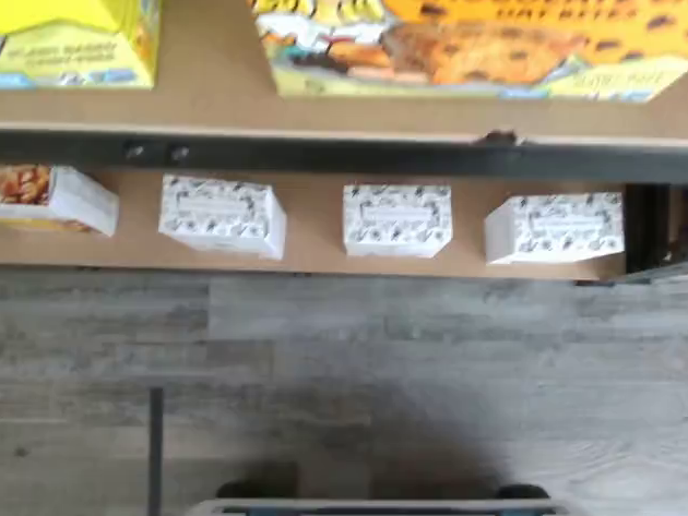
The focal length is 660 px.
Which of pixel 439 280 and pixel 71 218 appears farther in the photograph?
pixel 439 280

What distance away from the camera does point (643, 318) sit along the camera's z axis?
96.8cm

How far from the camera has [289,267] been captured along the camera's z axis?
3.076 ft

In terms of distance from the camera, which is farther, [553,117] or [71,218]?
[71,218]

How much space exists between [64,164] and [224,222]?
1.357ft

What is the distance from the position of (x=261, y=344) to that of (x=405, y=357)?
216 mm

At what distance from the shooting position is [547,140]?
0.909 ft

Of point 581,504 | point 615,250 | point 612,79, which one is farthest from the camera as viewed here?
point 581,504

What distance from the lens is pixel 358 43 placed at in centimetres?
22.0

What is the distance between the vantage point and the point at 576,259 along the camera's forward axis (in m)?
0.828

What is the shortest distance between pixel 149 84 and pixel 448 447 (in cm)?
79.8

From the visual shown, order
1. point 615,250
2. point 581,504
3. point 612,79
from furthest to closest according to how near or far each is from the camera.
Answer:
point 581,504, point 615,250, point 612,79

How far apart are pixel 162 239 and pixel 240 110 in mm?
693

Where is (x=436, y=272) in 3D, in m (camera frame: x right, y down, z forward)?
(0.130, 0.020, 0.925)

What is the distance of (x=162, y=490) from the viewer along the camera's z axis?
3.177 feet

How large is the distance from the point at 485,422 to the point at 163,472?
478 mm

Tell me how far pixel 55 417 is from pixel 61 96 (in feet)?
2.706

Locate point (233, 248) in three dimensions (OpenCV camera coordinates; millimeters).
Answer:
(-142, -13, 848)

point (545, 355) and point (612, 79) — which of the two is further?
point (545, 355)

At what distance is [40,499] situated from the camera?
3.191 ft

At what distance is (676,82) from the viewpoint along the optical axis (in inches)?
10.79

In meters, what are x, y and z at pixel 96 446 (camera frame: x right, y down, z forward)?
(-0.364, 0.278, 0.976)

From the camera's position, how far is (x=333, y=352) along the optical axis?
97.7 centimetres
